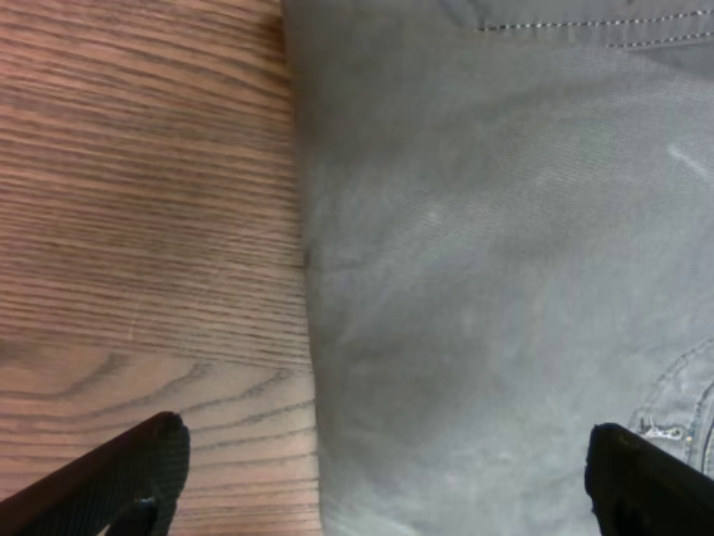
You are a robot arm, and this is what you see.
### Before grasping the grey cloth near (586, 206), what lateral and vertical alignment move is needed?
2.8 inches right, then 0.6 inches up

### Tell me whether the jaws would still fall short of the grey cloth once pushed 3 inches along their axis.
yes

